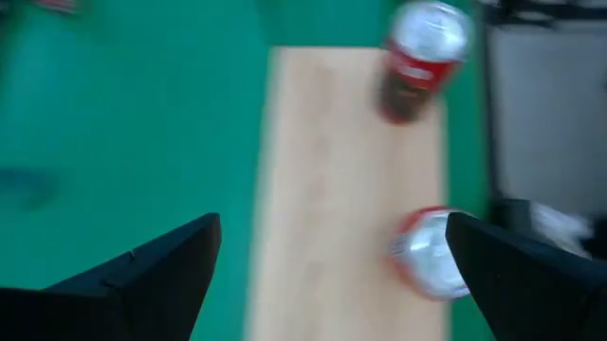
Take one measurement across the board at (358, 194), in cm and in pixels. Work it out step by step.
Physical span ≈ 22.5 cm
Edges: (258, 194), (443, 194)
Span in the image = 443 − 258 = 185 px
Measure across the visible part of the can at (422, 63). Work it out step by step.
Physical span ≈ 5.6 cm
Edges: (387, 53), (450, 72)
Span in the image = √((450 − 387)² + (72 − 53)²) = 66 px
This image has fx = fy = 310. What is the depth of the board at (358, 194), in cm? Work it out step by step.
Distance = focal length × physical span ÷ span in the image = 310 × 22.5 ÷ 185 = 37.7 cm
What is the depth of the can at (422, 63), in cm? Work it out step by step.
Distance = focal length × physical span ÷ span in the image = 310 × 5.6 ÷ 66 = 26.3 cm
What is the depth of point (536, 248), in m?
0.07
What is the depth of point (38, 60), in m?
0.50
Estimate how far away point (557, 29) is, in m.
1.10
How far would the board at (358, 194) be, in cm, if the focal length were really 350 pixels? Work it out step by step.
Distance = focal length × physical span ÷ span in the image = 350 × 22.5 ÷ 185 = 42.6 cm
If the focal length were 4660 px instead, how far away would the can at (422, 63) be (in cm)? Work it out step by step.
Distance = focal length × physical span ÷ span in the image = 4660 × 5.6 ÷ 66 = 395.4 cm
